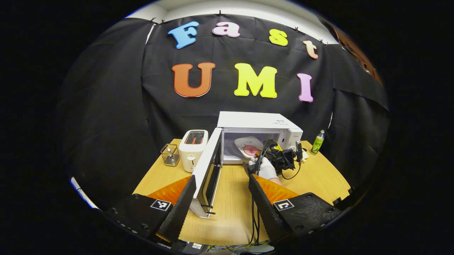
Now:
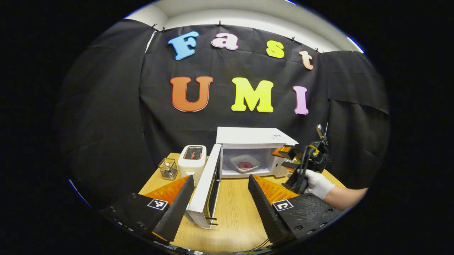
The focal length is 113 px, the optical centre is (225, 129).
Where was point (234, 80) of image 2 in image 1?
[236, 65]
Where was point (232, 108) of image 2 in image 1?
[235, 93]
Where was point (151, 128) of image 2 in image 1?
[154, 115]
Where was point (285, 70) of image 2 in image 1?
[289, 57]
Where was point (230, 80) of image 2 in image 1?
[233, 66]
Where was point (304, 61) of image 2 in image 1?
[308, 50]
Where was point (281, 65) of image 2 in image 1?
[285, 53]
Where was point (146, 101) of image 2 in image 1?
[148, 89]
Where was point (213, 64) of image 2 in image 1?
[215, 51]
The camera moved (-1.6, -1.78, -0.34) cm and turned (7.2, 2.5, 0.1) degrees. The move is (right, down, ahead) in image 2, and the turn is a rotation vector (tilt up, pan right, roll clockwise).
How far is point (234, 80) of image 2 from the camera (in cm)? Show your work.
Same point in image 1: (236, 65)
Lens distortion: too large to triangulate
Depth by eye ≈ 77.0 cm
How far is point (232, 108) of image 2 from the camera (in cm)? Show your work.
Same point in image 1: (235, 93)
Lens distortion: too large to triangulate
Depth by eye ≈ 82.1 cm
